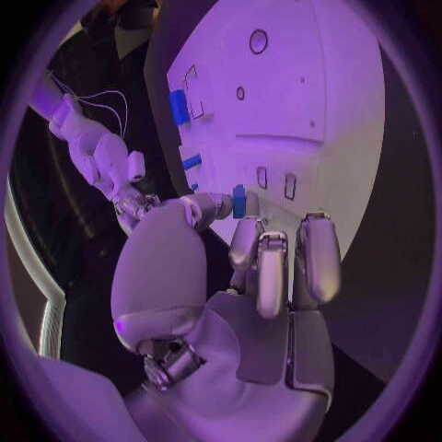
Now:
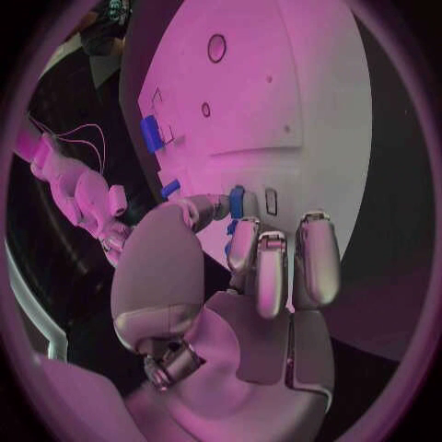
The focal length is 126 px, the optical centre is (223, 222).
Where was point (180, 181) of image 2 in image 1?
[201, 158]
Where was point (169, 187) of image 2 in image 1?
[189, 162]
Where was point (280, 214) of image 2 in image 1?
[296, 199]
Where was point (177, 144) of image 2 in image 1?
[205, 120]
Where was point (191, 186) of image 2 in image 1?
[212, 163]
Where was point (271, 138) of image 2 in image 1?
[297, 129]
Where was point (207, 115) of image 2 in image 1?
[241, 98]
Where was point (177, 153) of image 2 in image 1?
[203, 129]
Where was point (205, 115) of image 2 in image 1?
[239, 98]
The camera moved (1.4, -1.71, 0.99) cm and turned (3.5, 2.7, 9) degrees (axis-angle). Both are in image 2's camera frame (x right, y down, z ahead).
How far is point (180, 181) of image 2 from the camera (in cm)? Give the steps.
Match in image 1: (201, 158)
Lens distortion: too large to triangulate
Depth ≈ 22.5 cm
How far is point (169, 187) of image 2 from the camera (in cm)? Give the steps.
Match in image 1: (189, 162)
Lens distortion: too large to triangulate
Depth ≈ 21.7 cm
